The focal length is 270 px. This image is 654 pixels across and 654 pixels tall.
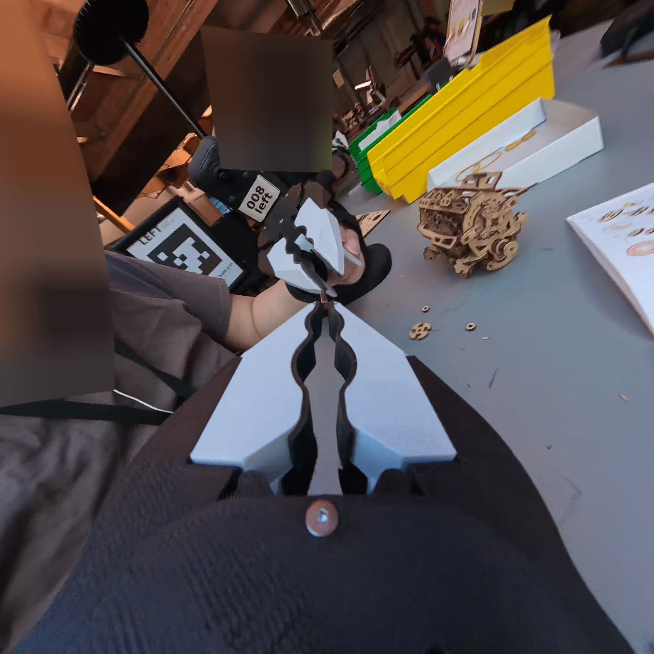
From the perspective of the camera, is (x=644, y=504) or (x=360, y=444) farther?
(x=644, y=504)

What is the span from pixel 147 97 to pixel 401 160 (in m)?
5.758

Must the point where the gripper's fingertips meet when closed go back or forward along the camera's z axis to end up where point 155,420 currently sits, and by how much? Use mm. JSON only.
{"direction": "forward", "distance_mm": 163}

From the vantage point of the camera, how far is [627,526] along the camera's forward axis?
11.3cm

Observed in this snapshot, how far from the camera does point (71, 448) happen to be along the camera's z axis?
26.0 centimetres

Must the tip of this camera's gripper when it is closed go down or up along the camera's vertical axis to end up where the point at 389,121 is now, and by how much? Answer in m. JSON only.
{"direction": "up", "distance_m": 0.627}

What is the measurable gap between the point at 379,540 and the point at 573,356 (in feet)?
0.618

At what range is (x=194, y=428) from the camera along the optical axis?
71 millimetres

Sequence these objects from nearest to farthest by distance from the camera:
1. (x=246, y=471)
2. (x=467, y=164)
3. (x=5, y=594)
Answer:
1. (x=246, y=471)
2. (x=5, y=594)
3. (x=467, y=164)

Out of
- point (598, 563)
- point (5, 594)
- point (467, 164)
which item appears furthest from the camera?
point (467, 164)

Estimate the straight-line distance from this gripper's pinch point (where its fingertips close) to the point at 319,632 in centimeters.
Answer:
12.8

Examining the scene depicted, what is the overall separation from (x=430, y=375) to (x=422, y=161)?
0.522 meters

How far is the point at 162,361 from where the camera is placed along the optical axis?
36.5cm

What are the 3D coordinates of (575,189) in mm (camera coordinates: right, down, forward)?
(243, -135, 269)

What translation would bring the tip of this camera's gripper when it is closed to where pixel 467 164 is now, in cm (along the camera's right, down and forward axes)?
(24.1, -26.4, 31.4)

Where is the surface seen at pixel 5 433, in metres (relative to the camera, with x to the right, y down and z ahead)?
(-0.278, 0.092, 0.238)

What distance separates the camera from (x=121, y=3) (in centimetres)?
124.8

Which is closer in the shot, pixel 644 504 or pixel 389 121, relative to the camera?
pixel 644 504

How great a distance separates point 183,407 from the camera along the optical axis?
0.252ft

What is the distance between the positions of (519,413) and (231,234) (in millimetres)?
1333

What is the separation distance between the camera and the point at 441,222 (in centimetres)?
26.3

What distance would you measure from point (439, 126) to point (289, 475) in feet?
1.823

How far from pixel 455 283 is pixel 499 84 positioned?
385mm

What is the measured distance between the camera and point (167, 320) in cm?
39.4

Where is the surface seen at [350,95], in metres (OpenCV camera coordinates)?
(0.396, -3.928, 4.657)

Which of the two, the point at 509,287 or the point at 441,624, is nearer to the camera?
the point at 441,624

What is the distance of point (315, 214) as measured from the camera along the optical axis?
0.216m
